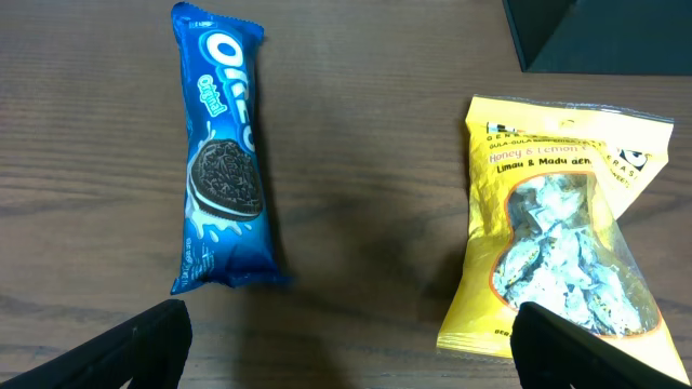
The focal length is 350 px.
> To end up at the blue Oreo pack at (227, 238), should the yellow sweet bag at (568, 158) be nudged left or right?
left
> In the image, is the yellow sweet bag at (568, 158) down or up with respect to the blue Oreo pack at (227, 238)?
up
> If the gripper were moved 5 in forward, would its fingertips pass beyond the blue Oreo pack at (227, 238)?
yep
